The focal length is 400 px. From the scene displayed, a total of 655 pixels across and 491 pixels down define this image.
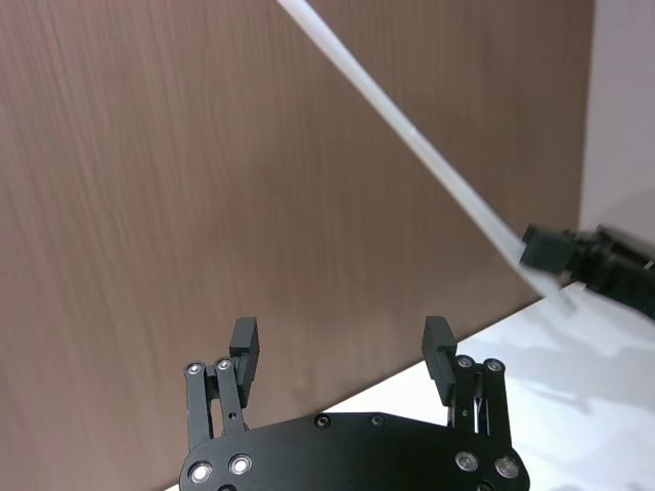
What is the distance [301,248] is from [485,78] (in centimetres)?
35.0

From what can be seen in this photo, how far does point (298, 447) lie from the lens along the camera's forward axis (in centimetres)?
12.5

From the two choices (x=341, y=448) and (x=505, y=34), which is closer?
(x=341, y=448)

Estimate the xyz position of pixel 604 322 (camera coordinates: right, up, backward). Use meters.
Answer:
(0.442, -0.120, -0.634)

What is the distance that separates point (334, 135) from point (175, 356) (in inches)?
10.88

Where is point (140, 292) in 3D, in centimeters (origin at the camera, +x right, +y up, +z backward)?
(-16.5, -4.0, -35.7)

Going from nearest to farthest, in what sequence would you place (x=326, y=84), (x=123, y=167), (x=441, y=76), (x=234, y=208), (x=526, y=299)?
(x=123, y=167)
(x=234, y=208)
(x=326, y=84)
(x=441, y=76)
(x=526, y=299)

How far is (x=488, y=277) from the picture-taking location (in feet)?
2.081

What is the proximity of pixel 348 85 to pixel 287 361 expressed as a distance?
0.312 metres

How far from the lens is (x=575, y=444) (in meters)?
0.409

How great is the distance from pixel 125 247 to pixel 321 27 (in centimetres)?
28.3

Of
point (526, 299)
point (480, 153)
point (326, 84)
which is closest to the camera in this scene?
point (326, 84)

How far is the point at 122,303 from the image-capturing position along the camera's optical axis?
1.149 feet

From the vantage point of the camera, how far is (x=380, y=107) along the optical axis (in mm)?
457

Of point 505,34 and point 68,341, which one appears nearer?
point 68,341

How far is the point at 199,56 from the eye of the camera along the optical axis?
13.60 inches

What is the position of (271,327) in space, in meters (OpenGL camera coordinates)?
(-0.059, -0.087, -0.437)

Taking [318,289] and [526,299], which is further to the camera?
[526,299]

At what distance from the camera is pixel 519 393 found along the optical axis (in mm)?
492

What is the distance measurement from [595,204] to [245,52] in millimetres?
676

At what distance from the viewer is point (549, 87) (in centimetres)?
62.2

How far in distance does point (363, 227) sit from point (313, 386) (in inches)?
7.89

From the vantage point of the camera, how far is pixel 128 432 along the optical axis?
37.5 cm
